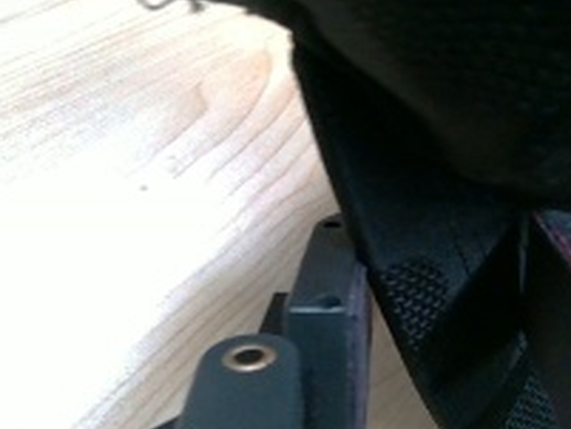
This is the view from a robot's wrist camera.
* **estimated depth of the point at x=200, y=248:** 22.7 cm.
* **estimated depth of the point at x=512, y=174:** 9.3 cm.
* **estimated depth of the point at x=279, y=183:** 26.1 cm.
* **estimated depth of the point at x=98, y=410:** 18.1 cm.
* **estimated depth of the point at x=552, y=35:** 8.3 cm.
* **estimated depth of the point at x=308, y=359:** 8.1 cm.
* **camera-to-point at x=166, y=302 distance:** 20.9 cm.
